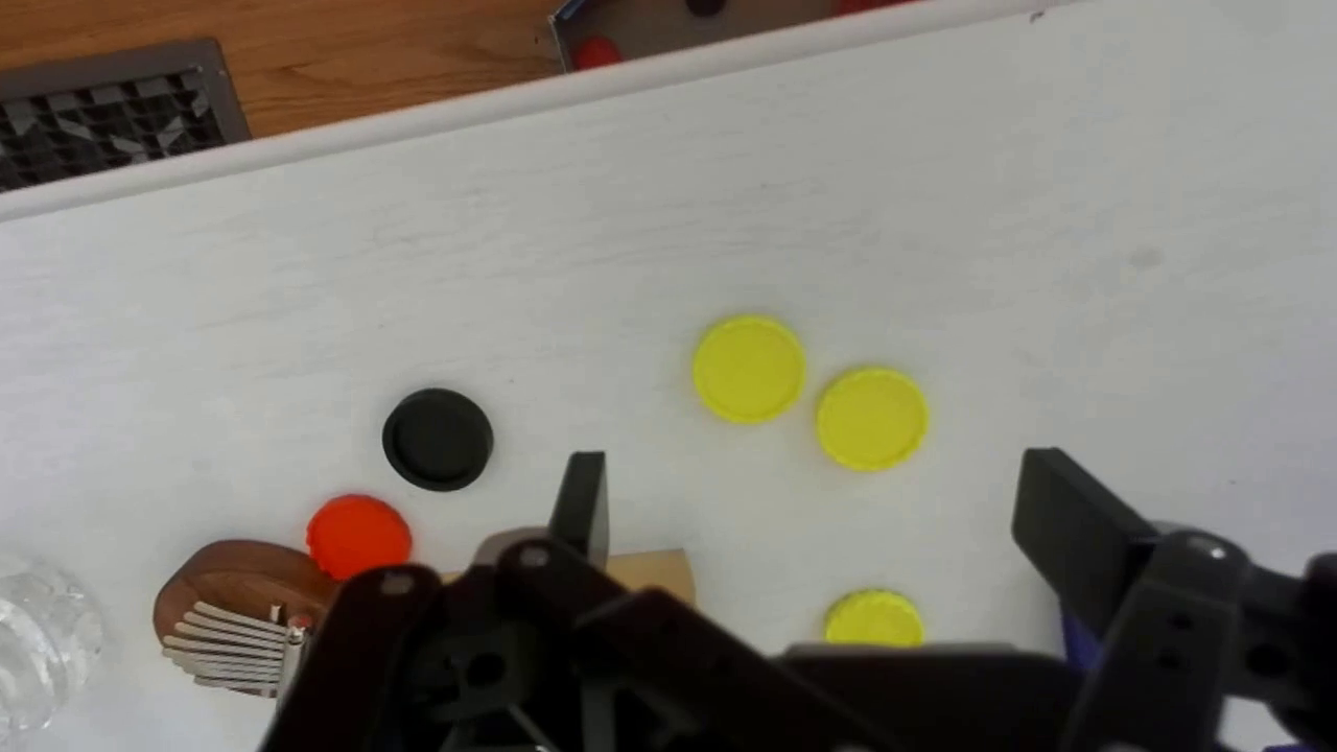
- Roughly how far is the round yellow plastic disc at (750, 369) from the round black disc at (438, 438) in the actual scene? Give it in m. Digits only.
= 0.095
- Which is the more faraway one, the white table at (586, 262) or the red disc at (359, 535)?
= red disc
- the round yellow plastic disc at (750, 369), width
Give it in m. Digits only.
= 0.032
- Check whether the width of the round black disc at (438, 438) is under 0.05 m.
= Yep
